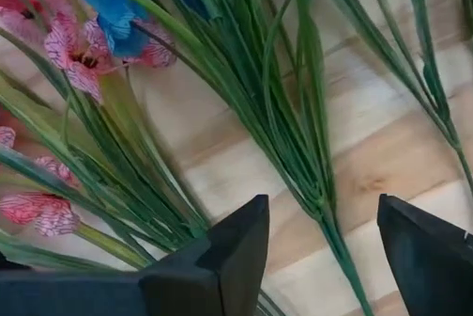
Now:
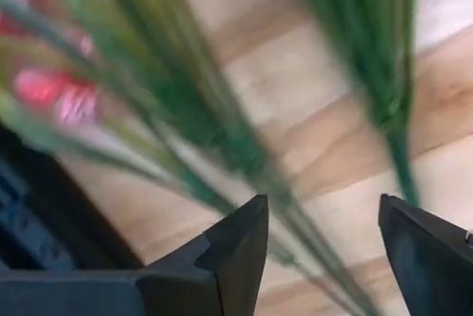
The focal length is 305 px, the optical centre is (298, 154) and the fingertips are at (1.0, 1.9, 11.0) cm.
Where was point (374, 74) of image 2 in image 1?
[301, 179]
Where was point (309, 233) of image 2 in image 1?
[265, 307]
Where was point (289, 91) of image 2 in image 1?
[237, 190]
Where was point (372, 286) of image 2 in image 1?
out of view
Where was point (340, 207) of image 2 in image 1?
[289, 281]
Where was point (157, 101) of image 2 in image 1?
[123, 204]
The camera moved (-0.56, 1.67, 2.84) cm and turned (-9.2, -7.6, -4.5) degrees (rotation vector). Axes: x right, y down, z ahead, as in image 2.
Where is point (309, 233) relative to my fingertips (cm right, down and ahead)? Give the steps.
Match in image 1: (265, 307)
Lens distortion: small
With the camera's turn undone = (265, 307) rotated by (9.2, 7.6, 4.5) degrees = (297, 248)
Shift in y = 248 - 233 = 15 px
Pixels from centre = 248 - 154 = 94 px
Depth = (focal length × move down - pixels from centre × move ahead) / shift = (305 × 1.67 - 94 × 2.84) / 15 = (509.35 - 266.96) / 15 = 242.39 / 15 = 16.2 cm
Right of the camera = (x - centre x) × depth / focal length = (309 - 298) × 16.2 / 305 = 0.6 cm
Down from the camera = (y - centre y) × depth / focal length = (233 - 154) × 16.2 / 305 = 4.2 cm
Offset = (right, down, depth) - fingertips = (0.6, 4.2, 16.2) - (1.0, 1.9, 11.0) = (-0.4, 2.3, 5.2) cm
Between the fingers? no
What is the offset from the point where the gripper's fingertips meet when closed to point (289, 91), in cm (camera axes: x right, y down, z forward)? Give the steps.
Match in image 1: (237, 190)
Lens distortion: small
With the camera's turn undone = (237, 190) rotated by (9.2, 7.6, 4.5) degrees = (278, 137)
Shift in y = 137 - 91 = 46 px
Pixels from centre = 137 - 154 = -17 px
Depth = (focal length × move down - pixels from centre × move ahead) / shift = (305 × 1.67 - (-17) × 2.84) / 46 = (509.35 - (-48.28)) / 46 = 557.63 / 46 = 12.1 cm
Right of the camera = (x - centre x) × depth / focal length = (289 - 298) × 12.1 / 305 = -0.4 cm
Down from the camera = (y - centre y) × depth / focal length = (91 - 154) × 12.1 / 305 = -2.5 cm
Offset = (right, down, depth) - fingertips = (-0.4, -2.5, 12.1) - (1.0, 1.9, 11.0) = (-1.4, -4.4, 1.1) cm
Between the fingers? no
